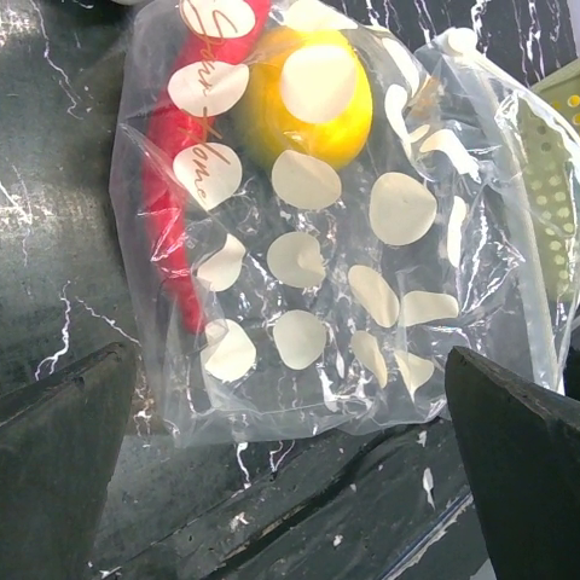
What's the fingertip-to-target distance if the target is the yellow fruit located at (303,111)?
About 0.097 m from the yellow fruit located at (303,111).
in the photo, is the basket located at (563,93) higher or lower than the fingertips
In the photo, the basket located at (563,93) appears higher than the fingertips.
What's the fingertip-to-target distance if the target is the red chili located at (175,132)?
About 0.098 m from the red chili located at (175,132).
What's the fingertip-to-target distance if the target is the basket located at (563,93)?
About 0.375 m from the basket located at (563,93).
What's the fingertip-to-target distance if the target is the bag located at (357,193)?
About 0.091 m from the bag located at (357,193).
